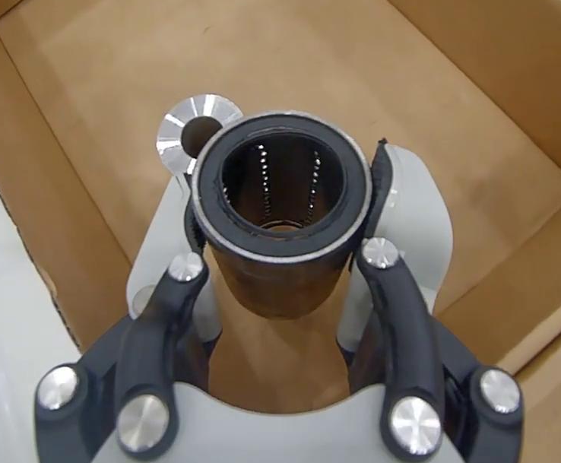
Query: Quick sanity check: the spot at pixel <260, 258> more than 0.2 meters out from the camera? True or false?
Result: false
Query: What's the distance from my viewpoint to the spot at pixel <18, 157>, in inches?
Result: Close to 6.2 inches.
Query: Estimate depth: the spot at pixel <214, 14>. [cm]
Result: Maybe 19.9 centimeters.
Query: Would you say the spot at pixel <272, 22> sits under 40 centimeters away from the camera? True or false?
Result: true
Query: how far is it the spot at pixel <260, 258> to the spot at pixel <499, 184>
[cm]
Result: roughly 13.9 centimeters
